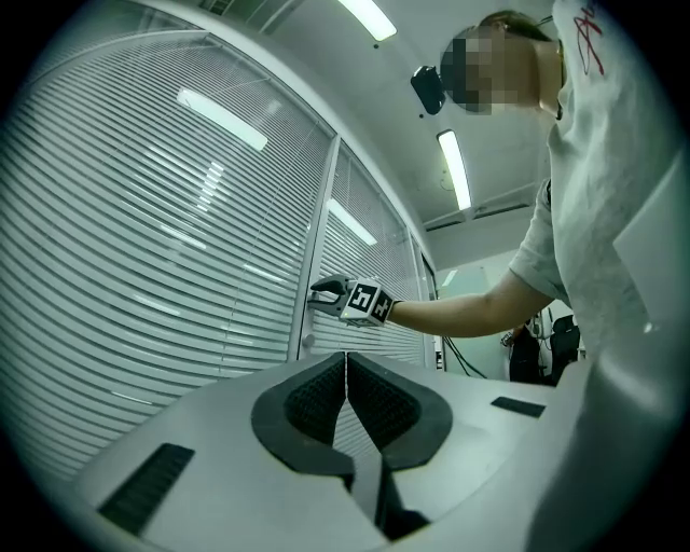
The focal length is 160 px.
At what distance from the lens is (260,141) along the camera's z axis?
1.401ft

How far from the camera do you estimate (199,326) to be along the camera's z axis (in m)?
0.242

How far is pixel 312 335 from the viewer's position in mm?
391

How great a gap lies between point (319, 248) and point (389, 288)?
533mm

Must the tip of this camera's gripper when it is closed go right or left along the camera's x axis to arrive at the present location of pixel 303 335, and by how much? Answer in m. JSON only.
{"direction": "left", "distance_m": 0.111}

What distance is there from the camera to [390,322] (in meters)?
0.796

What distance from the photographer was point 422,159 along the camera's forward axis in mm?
2026

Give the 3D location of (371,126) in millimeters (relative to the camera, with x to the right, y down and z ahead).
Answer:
(355, -1974, 1705)

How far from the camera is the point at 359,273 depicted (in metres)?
0.690

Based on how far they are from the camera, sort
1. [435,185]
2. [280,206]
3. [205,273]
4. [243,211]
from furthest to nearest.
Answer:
1. [435,185]
2. [280,206]
3. [243,211]
4. [205,273]

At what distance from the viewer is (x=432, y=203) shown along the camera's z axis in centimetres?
273.2

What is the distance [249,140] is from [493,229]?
3.917 meters

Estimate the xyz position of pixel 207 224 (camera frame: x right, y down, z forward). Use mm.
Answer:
(-299, -110, 285)

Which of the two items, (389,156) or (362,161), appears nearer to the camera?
(362,161)

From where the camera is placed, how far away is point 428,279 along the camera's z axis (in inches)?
85.64

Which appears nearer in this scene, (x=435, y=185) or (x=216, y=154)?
(x=216, y=154)

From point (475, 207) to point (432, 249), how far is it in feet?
4.001

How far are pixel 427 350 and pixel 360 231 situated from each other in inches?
41.68

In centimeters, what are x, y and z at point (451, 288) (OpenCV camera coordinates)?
(176.9, 22.6, 242.0)

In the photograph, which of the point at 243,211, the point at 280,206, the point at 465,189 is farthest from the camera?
the point at 465,189

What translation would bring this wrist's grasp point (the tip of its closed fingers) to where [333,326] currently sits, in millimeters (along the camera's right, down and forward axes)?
(-42, 107, 384)

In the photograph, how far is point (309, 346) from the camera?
385 millimetres

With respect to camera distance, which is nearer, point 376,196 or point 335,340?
point 335,340

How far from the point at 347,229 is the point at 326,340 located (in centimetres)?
47.7

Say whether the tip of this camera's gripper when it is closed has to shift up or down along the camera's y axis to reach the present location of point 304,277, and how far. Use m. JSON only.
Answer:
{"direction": "up", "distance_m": 0.045}

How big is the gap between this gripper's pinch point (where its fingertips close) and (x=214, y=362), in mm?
318

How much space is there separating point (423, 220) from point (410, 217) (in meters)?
1.442
